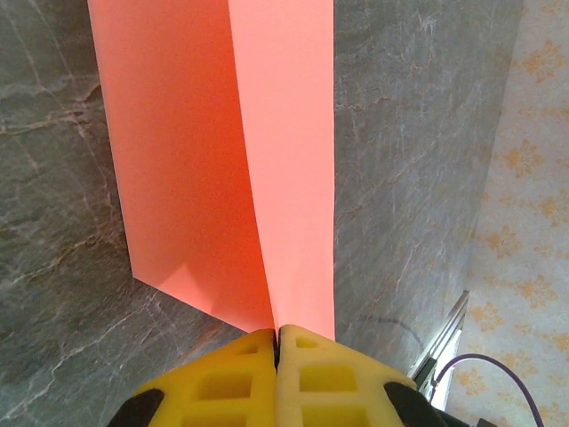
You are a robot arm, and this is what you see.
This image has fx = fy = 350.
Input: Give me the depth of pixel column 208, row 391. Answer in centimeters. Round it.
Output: Roughly 7 centimeters
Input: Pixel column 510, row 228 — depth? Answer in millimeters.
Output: Roughly 572 millimeters
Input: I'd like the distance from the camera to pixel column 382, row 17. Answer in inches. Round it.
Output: Roughly 7 inches
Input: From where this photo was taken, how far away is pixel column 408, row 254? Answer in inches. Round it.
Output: Roughly 12 inches
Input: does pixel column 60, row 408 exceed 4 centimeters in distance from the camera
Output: Yes
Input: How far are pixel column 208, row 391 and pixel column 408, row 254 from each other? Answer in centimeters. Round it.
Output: Roughly 26 centimeters
